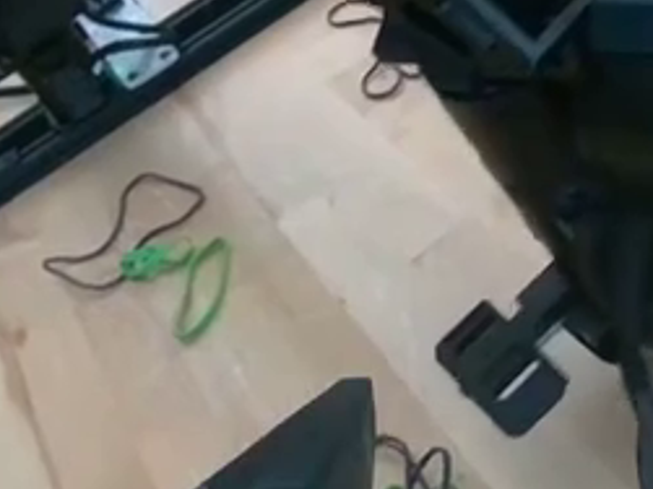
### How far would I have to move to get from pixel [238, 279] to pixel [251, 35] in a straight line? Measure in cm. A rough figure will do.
27

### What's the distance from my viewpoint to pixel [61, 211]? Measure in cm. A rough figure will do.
67

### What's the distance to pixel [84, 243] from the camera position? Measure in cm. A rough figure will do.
63

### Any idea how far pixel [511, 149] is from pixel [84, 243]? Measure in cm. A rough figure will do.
43

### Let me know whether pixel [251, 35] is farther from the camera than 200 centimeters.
No.

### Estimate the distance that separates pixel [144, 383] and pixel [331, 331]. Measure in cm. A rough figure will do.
12

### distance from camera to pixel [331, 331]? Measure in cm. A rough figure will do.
48

